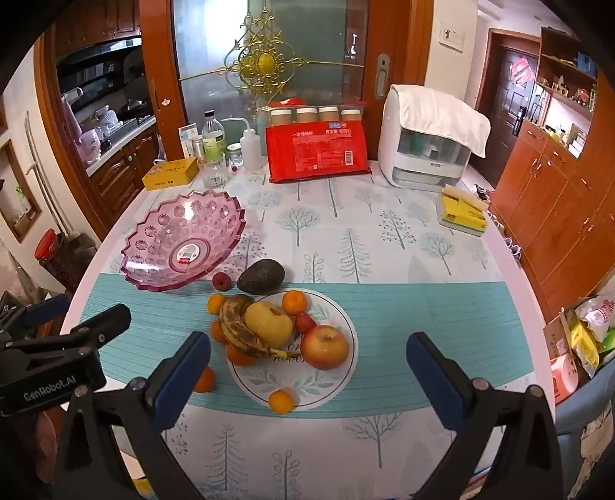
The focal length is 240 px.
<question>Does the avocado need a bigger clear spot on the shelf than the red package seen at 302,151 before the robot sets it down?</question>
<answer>No.</answer>
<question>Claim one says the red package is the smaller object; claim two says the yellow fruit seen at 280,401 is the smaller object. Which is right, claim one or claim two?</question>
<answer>Claim two.</answer>
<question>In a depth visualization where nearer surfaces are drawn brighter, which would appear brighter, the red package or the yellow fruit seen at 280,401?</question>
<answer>The yellow fruit.</answer>
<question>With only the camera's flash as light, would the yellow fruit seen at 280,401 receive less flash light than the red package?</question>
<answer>No.</answer>
